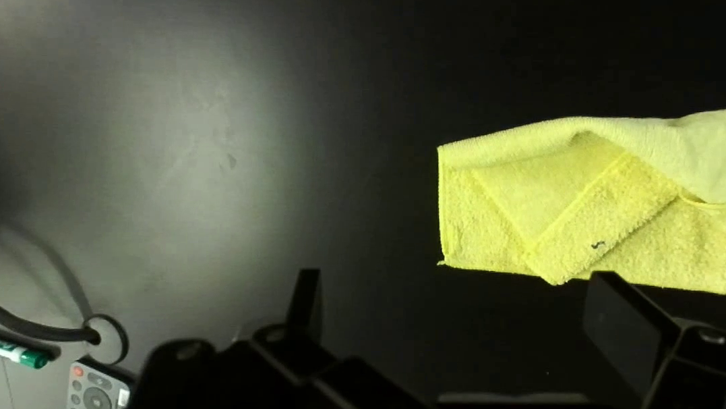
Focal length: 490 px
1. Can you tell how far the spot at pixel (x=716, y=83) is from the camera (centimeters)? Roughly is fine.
34 cm
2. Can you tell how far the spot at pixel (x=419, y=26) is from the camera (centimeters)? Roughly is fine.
39 cm
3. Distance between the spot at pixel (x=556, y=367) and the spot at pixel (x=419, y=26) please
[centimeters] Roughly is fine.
30 cm
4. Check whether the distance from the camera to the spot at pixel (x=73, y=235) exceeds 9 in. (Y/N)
Y
